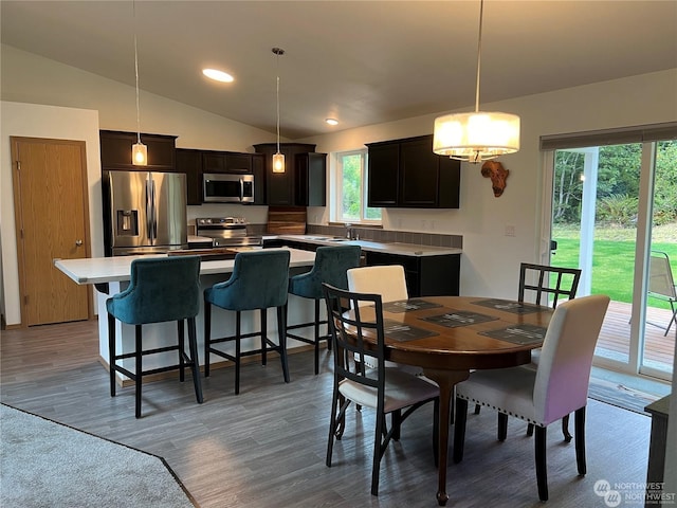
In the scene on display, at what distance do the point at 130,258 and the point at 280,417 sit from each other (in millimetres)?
1983

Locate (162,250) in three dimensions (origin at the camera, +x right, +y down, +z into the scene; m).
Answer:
(-2.14, -0.04, 5.77)

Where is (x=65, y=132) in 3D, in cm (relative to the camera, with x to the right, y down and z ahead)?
(-305, -135, 530)

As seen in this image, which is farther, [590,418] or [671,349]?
[671,349]

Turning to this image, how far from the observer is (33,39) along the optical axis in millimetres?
5227

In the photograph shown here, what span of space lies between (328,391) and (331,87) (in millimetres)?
3183

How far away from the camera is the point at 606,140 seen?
3848 mm

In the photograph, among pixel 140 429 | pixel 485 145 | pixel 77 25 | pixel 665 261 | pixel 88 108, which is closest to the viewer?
pixel 485 145

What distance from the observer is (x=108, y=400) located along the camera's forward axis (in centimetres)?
331

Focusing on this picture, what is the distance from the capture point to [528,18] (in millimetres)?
3100

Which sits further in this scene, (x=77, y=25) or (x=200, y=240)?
(x=200, y=240)

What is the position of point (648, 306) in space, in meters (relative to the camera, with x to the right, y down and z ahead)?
(2.45, 0.41, 3.76)

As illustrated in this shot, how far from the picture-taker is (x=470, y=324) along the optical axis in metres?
2.54

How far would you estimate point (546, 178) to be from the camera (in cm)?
435

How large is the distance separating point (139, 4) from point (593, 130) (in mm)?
3890

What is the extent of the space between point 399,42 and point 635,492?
3299 millimetres

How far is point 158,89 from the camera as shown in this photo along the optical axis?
632 centimetres

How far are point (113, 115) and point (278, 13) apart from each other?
3.61m

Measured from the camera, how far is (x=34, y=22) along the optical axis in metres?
4.75

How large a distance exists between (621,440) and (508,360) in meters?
1.27

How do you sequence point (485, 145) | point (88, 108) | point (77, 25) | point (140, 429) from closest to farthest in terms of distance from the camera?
point (485, 145)
point (140, 429)
point (77, 25)
point (88, 108)

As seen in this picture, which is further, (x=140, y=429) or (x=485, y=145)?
(x=140, y=429)

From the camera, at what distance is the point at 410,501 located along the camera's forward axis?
2.21 m
